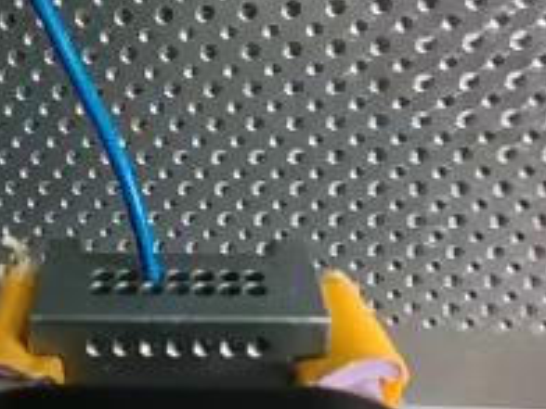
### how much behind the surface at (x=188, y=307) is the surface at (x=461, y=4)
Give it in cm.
Around 25.7 cm

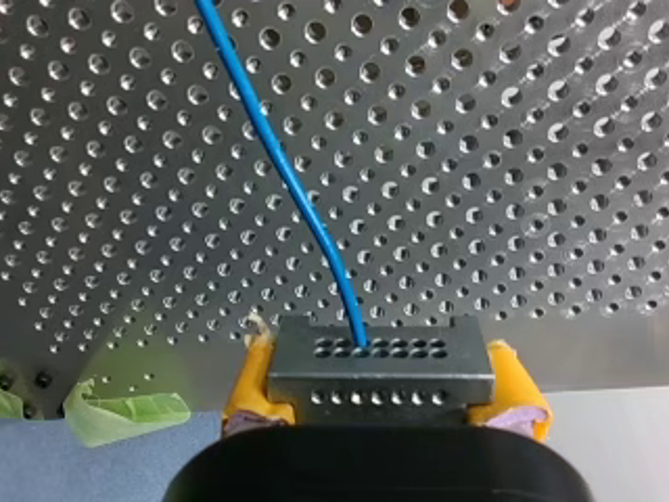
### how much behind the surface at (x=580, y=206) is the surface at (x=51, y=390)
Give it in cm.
Around 13.4 cm

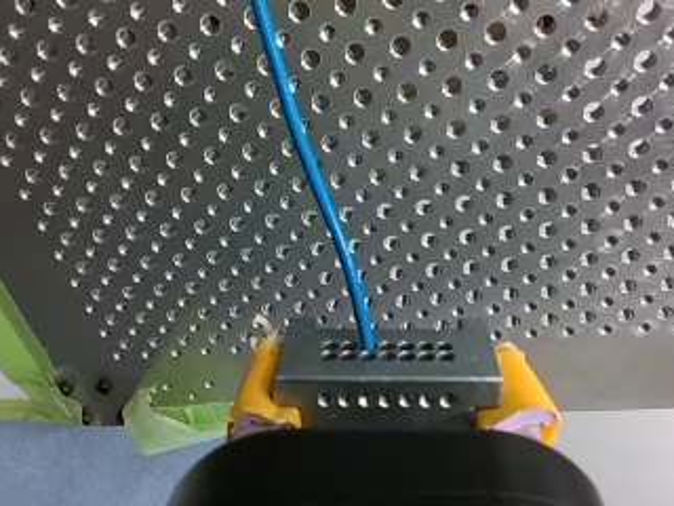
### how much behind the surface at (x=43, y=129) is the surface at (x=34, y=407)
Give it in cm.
Around 14.8 cm

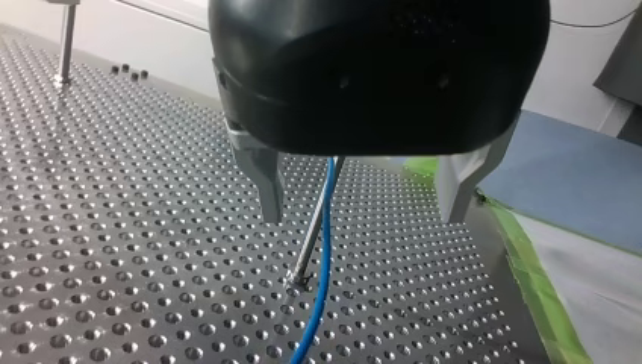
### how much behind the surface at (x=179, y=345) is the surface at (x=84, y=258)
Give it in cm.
Around 3.7 cm

